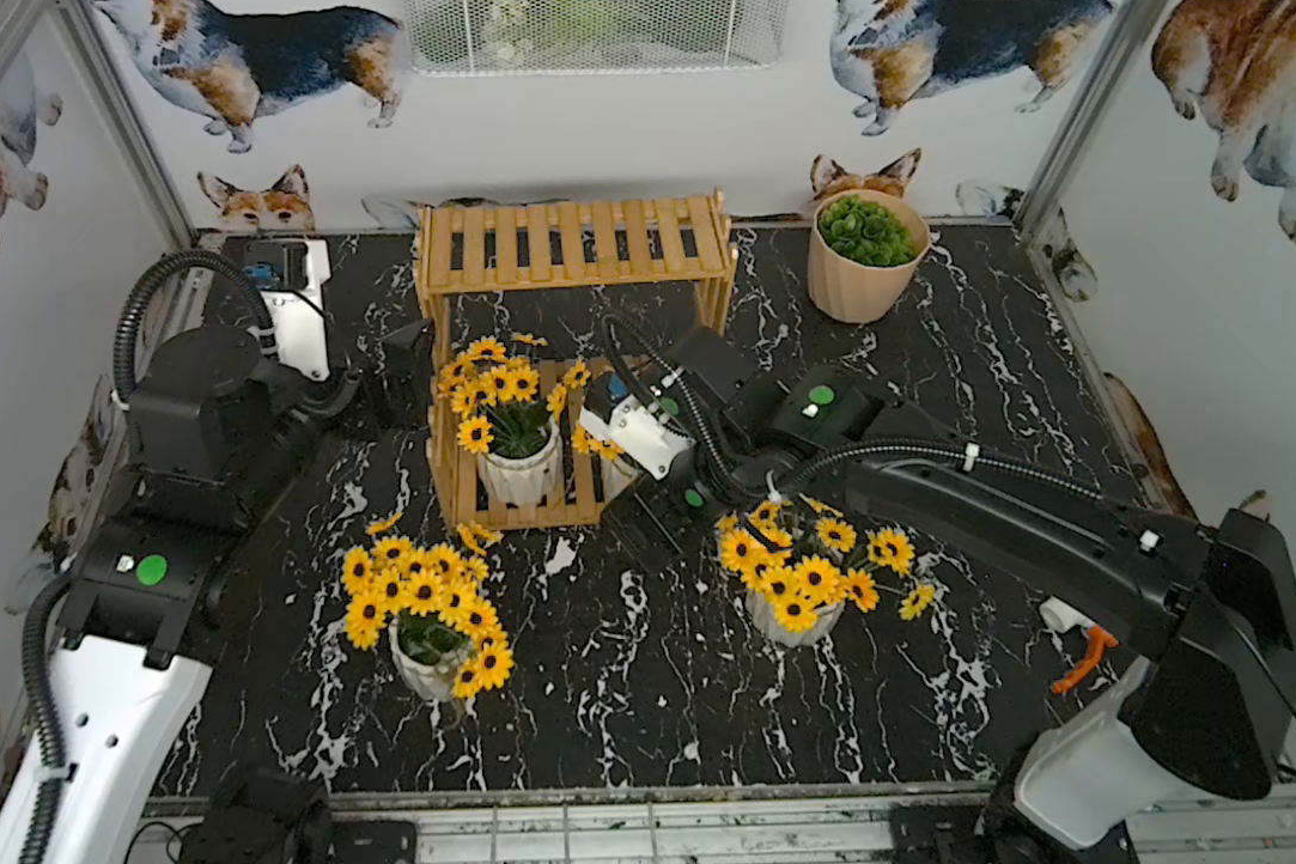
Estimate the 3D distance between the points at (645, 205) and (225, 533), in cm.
51.2
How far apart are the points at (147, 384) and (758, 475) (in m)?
0.365
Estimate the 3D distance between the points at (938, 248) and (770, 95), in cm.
33.1
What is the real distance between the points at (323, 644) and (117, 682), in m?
0.469
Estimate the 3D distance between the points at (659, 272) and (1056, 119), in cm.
66.0
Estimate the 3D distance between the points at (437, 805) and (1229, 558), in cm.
66.2
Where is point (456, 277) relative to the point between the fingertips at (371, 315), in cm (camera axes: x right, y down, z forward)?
4.7, -3.4, 13.8
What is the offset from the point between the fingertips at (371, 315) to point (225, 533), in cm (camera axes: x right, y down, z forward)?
-4.1, 12.0, -18.1
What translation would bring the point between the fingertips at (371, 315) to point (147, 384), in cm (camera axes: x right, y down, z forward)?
-6.9, 3.5, -21.2
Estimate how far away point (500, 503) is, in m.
0.951
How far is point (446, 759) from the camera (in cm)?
81.4
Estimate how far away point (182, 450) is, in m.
0.464
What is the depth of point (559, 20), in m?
0.884
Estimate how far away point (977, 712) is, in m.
0.835
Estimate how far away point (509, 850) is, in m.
0.769
